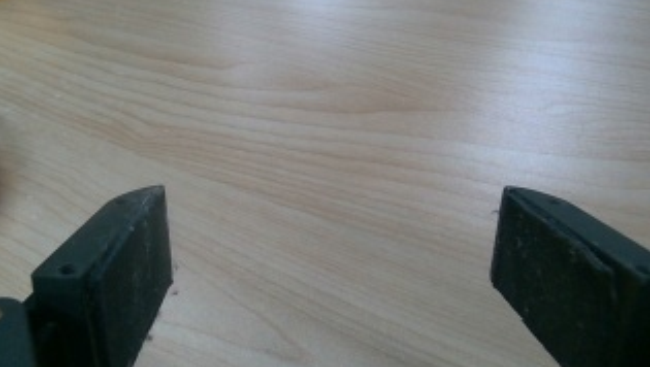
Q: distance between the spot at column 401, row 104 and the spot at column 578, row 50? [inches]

4.2 in.

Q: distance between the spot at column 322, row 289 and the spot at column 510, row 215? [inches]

2.6 in.

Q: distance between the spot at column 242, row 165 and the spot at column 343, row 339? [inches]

3.2 in.

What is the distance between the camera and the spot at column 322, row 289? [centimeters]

13.8 cm.

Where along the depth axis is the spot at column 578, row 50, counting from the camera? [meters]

0.242 m.

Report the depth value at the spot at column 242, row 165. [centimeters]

17.9 cm.

